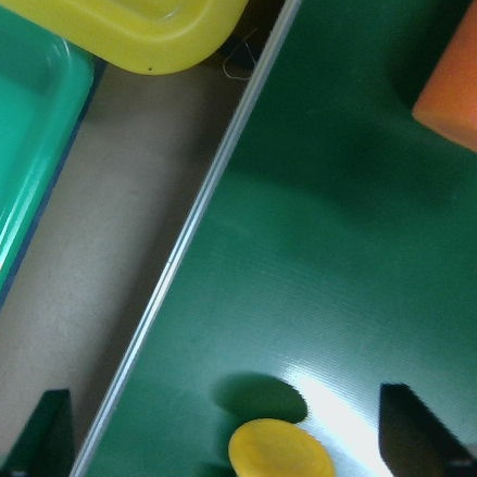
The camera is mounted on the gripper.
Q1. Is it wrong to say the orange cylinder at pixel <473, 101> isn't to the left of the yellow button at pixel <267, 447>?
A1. no

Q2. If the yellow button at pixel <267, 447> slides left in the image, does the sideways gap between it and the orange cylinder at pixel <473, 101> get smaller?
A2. no

